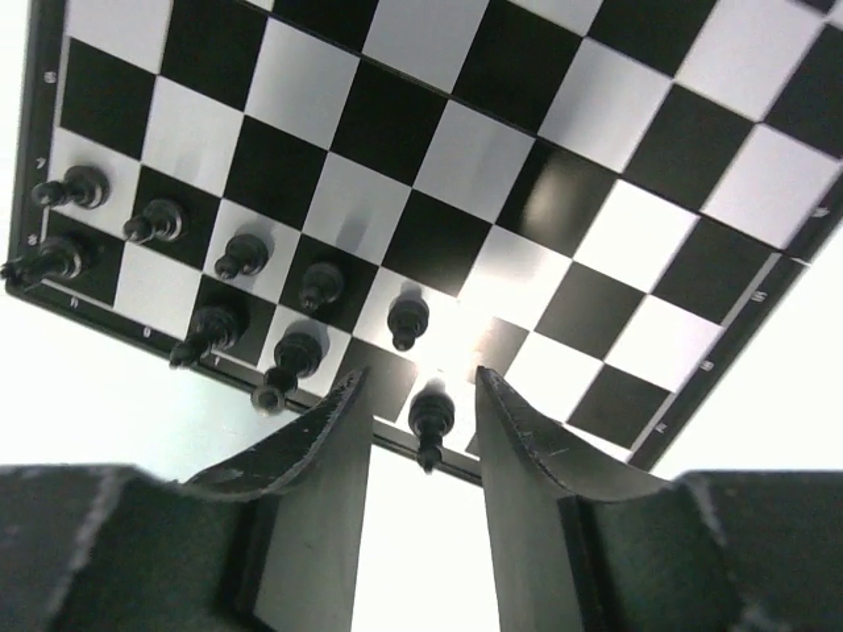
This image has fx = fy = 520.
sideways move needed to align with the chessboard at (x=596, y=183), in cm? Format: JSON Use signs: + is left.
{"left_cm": -5.9}
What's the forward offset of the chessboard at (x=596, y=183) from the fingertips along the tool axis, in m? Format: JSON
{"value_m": 0.066}
